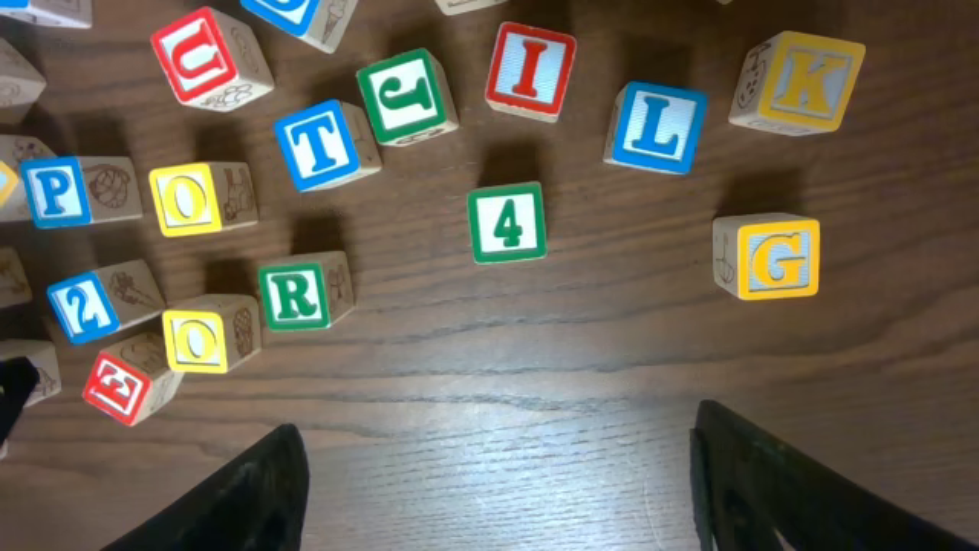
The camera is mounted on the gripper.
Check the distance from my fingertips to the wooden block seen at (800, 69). 17.6 centimetres
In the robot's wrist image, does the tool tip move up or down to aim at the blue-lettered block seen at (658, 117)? up
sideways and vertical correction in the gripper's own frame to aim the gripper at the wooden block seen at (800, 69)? right: 11.2 centimetres and up: 6.4 centimetres
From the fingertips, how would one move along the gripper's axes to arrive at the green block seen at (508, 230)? right: 0.9 centimetres, up: 0.3 centimetres and forward: 11.8 centimetres
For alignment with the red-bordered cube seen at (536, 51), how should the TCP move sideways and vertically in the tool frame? right: 1.9 centimetres and up: 7.0 centimetres
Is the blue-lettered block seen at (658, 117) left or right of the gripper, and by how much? right: 6.4 centimetres
